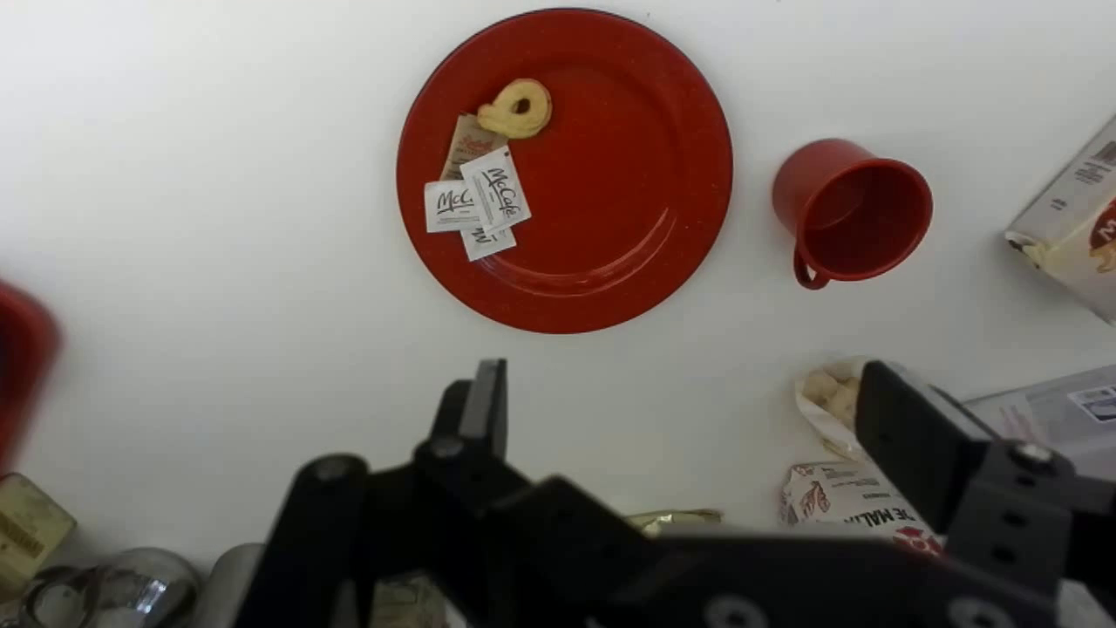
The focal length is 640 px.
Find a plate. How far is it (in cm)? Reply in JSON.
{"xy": [611, 165], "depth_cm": 51.5}
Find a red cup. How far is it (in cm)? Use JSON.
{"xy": [806, 187], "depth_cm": 45.9}
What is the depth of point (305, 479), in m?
0.104
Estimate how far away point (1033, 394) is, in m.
0.625
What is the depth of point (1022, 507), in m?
0.095
